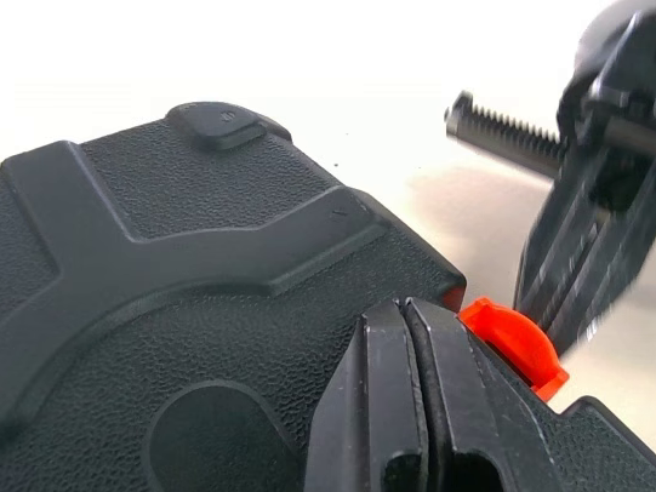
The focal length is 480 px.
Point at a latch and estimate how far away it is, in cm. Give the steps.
Location: (517, 349)
Endpoints: (475, 300), (562, 384)
Size in pixels = √((562 - 475)² + (384 - 300)²) = 121 px
Real size ≈ 2.6 cm
Distance = focal length × real size / size in pixels = 480 × 2.6 / 121 = 10.3 cm
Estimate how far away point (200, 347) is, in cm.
9.9
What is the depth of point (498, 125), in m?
0.161
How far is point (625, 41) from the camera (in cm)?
12.4
